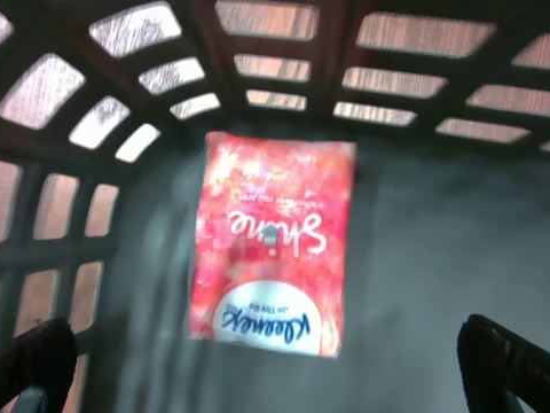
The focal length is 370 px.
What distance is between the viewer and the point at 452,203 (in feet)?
0.487

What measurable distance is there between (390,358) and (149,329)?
0.325ft

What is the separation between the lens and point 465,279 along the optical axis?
0.485ft

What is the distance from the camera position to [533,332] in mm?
146

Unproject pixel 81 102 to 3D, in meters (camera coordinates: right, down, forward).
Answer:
(-0.056, -0.030, 0.106)

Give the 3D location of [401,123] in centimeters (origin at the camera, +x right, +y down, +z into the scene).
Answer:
(4.6, -3.0, 13.6)

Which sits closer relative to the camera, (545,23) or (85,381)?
(545,23)

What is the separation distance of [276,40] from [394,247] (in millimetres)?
92

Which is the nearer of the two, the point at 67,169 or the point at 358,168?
the point at 67,169

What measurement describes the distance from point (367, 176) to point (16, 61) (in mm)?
120

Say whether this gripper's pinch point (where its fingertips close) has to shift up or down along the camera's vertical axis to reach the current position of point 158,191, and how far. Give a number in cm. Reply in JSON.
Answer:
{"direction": "up", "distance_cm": 4.0}

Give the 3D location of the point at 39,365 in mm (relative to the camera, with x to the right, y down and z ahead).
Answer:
(-51, 34, 78)

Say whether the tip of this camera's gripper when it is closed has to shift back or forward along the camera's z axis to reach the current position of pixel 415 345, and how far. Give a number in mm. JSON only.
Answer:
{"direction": "forward", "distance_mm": 54}

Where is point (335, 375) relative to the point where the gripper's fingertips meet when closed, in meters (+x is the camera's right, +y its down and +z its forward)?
(0.027, 0.035, 0.055)

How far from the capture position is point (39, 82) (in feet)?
0.619

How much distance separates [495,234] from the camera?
0.147 meters

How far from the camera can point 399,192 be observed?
0.150 meters

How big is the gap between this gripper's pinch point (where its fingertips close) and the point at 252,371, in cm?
6.6

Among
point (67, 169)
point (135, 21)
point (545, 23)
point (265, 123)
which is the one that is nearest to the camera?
point (545, 23)

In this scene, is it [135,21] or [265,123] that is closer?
[265,123]

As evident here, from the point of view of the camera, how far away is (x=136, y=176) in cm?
15.1

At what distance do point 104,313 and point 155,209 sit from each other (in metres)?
0.047

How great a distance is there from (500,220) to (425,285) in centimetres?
3.9

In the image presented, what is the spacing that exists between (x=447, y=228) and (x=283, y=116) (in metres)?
0.078

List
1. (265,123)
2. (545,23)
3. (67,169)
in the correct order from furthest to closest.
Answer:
(265,123) → (67,169) → (545,23)

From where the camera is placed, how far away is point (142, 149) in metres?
0.147

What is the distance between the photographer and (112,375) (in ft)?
0.503
